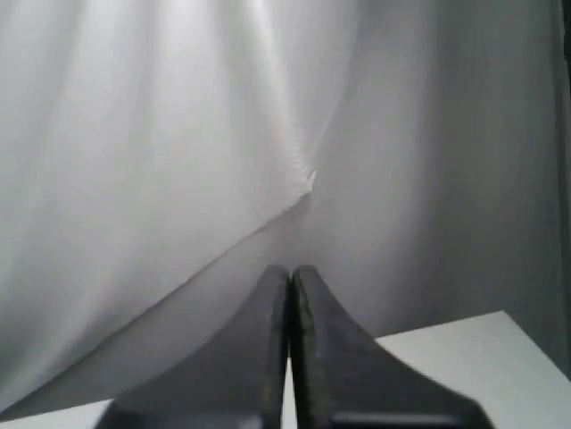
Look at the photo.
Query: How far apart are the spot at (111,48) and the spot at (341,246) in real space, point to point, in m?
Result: roughly 0.558m
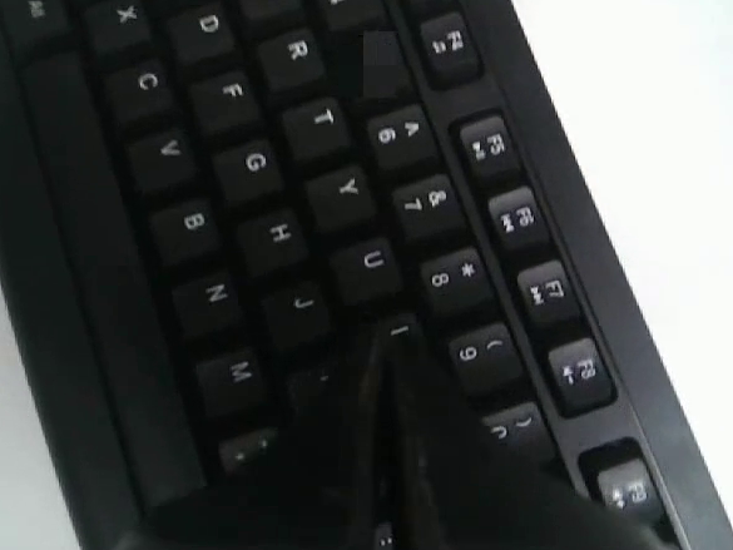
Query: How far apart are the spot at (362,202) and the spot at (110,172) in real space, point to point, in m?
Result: roughly 0.062m
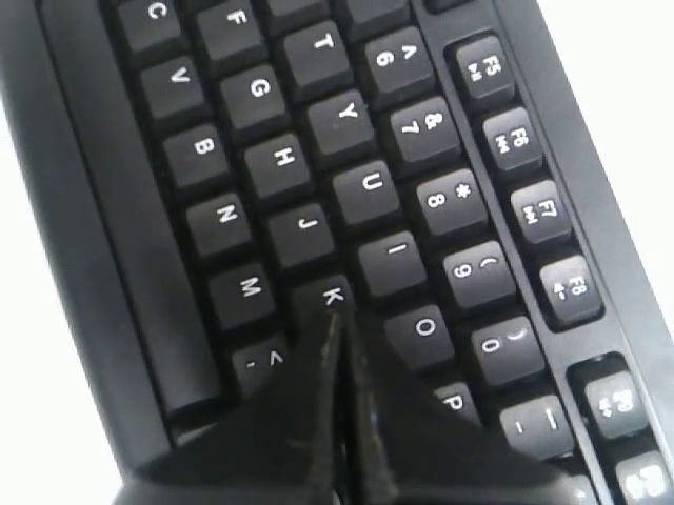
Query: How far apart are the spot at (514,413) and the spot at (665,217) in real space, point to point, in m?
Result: roughly 0.072m
